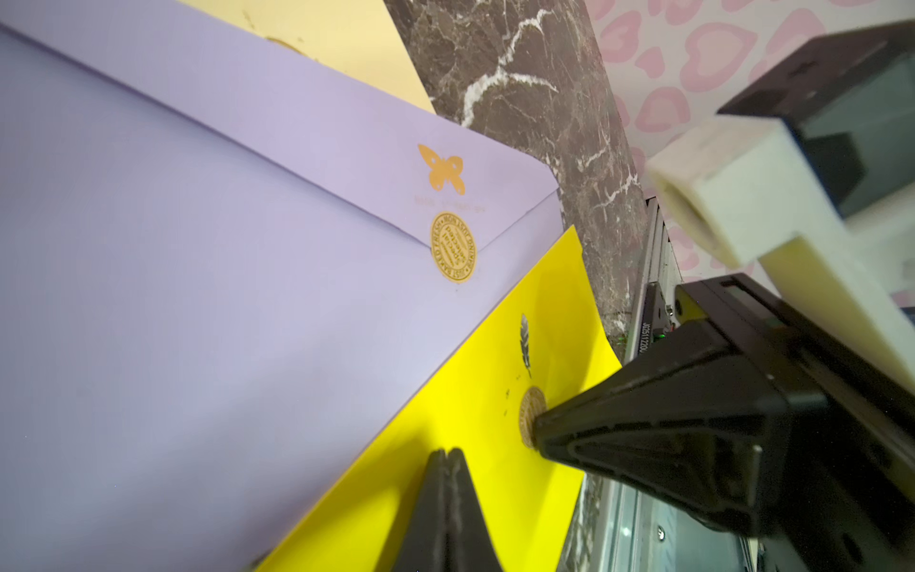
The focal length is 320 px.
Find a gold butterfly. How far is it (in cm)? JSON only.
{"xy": [446, 168], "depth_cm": 12.6}
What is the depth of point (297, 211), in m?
0.080
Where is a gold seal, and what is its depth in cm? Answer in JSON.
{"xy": [452, 239], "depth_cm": 12.0}
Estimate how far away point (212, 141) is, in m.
0.069
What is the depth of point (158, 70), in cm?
6.2
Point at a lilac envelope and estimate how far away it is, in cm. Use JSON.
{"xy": [233, 311], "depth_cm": 6.8}
